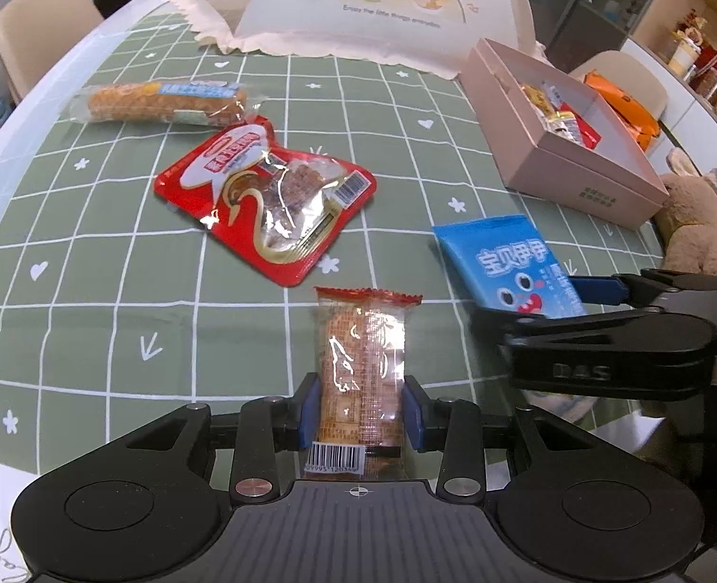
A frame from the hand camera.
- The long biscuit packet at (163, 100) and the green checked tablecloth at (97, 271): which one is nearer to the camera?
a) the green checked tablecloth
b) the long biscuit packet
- a
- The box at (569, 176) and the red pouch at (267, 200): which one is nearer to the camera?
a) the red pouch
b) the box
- a
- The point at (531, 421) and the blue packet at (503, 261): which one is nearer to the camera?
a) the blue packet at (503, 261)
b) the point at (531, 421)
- b
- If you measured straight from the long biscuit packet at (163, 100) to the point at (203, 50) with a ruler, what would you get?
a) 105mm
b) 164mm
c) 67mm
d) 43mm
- b
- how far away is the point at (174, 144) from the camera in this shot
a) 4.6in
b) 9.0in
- b
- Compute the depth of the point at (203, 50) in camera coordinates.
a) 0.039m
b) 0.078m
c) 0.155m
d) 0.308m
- d
